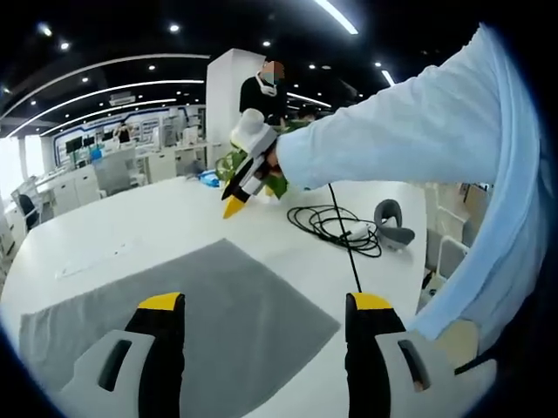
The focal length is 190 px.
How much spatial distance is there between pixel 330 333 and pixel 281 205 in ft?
1.613

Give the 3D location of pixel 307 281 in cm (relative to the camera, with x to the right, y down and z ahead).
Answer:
(6.8, 13.7, 34.4)

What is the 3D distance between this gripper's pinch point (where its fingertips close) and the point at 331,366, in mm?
196

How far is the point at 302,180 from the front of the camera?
0.962ft

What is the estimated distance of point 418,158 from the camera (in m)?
0.170

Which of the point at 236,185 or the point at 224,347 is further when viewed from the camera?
the point at 236,185

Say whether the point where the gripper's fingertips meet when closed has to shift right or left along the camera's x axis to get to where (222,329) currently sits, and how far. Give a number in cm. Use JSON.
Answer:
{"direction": "left", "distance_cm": 7.5}

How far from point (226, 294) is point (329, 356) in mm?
205

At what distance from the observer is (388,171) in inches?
8.27

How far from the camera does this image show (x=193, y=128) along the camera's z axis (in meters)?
2.949

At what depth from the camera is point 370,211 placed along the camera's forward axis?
66.1cm

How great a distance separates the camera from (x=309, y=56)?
9.060ft

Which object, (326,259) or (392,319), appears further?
(326,259)

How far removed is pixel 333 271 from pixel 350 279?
4.2 cm

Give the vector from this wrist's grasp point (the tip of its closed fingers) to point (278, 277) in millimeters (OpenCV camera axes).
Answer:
(13, 79, 228)

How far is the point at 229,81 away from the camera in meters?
2.550

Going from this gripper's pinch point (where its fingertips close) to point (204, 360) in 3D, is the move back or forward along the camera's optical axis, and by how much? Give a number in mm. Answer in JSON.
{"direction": "forward", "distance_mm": 58}

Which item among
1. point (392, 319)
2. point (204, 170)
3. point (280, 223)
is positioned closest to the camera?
point (392, 319)

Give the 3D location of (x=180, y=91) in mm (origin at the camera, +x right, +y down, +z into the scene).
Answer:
(-2861, -3742, 4327)

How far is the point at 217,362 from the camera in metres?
0.184

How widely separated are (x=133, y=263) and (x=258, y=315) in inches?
12.51

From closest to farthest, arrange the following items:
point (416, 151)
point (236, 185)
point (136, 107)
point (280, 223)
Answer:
1. point (416, 151)
2. point (236, 185)
3. point (280, 223)
4. point (136, 107)

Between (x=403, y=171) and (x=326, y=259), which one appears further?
(x=326, y=259)

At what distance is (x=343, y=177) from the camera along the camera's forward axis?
259 mm

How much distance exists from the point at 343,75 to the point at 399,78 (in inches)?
57.05

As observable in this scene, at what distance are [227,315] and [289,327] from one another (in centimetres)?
10.3

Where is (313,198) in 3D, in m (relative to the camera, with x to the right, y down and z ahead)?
(0.166, -0.058, 0.750)
